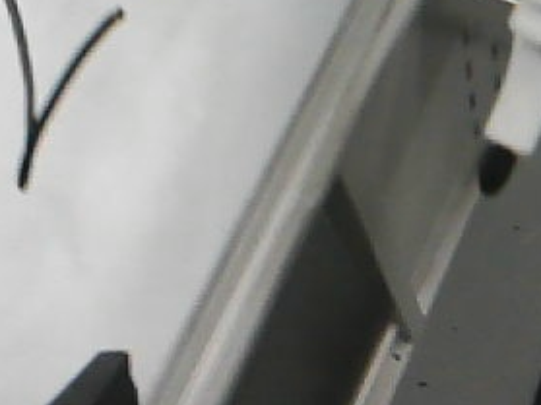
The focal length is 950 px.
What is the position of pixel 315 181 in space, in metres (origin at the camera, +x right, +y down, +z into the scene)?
(0.012, -0.006, 0.263)

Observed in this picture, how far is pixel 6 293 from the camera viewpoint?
0.733 ft

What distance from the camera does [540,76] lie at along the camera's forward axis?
0.406ft

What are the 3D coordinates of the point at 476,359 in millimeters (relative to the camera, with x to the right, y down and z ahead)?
(231, 176, 1072)

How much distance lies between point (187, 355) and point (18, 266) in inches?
1.99

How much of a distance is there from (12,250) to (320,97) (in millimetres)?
93

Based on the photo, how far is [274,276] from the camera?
0.258m

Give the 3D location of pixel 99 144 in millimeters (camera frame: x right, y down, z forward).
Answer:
(-41, -14, 233)

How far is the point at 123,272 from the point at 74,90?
0.046 m

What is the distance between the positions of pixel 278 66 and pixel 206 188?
0.130ft

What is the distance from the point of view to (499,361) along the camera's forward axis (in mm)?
1065

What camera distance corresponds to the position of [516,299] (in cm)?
108.6

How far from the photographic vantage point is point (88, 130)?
0.756 feet

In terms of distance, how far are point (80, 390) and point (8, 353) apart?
131 mm

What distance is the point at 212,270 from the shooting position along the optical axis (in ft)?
0.834

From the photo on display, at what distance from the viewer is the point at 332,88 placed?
10.52 inches

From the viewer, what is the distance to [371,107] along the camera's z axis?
0.908 feet
